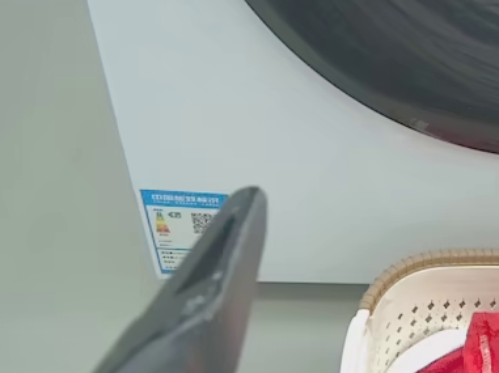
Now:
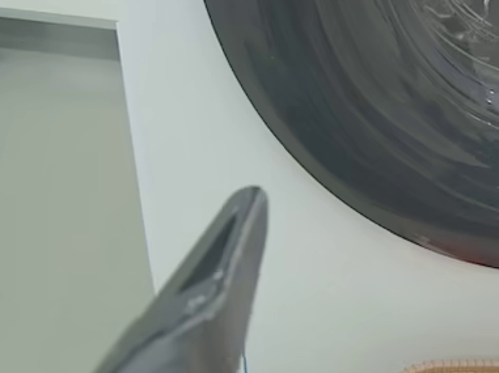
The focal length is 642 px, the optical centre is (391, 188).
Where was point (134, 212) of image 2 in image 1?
[112, 110]
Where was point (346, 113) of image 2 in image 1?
out of view
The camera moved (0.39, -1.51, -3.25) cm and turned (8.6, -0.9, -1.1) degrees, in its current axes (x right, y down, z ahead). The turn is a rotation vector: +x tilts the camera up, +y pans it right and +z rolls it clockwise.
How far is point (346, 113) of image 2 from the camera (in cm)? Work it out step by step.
Same point in image 1: out of view, so can't triangulate
Depth ≈ 41.1 cm
